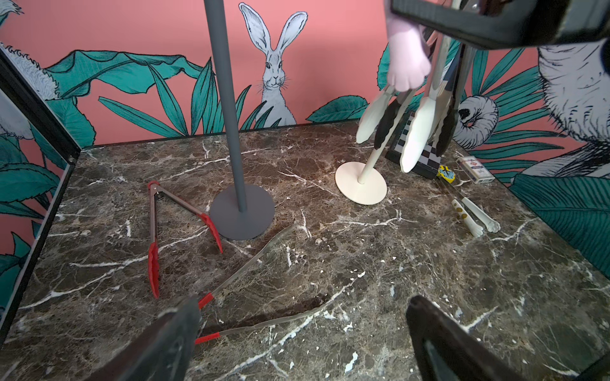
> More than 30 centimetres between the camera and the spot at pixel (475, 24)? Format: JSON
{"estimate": false}
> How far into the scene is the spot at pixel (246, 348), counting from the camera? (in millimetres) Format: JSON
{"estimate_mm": 328}
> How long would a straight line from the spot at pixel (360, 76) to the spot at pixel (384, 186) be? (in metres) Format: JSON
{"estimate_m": 0.362}
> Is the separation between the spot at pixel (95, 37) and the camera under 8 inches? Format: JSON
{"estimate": false}
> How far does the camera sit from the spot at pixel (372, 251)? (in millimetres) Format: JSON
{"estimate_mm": 454}
